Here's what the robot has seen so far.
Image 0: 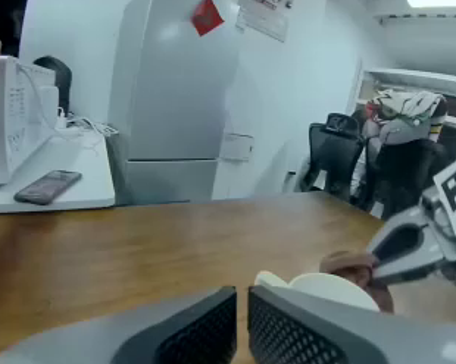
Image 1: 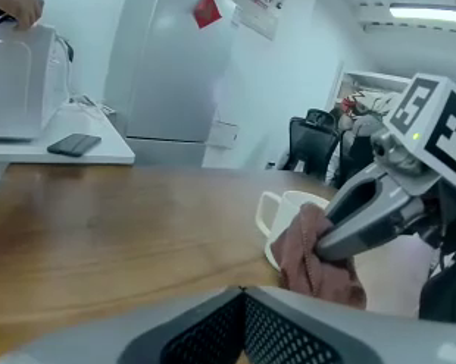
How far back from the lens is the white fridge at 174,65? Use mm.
~970 mm
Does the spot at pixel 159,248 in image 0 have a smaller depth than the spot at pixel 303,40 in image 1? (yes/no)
yes
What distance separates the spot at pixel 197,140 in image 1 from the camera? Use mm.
~1240 mm
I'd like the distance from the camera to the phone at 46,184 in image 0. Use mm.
~394 mm
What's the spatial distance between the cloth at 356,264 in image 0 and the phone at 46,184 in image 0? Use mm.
~565 mm
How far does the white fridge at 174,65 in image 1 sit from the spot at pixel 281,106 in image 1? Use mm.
~1295 mm
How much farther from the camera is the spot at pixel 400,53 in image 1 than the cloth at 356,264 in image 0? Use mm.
2059 mm
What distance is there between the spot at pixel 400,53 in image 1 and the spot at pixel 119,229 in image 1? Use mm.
~3709 mm
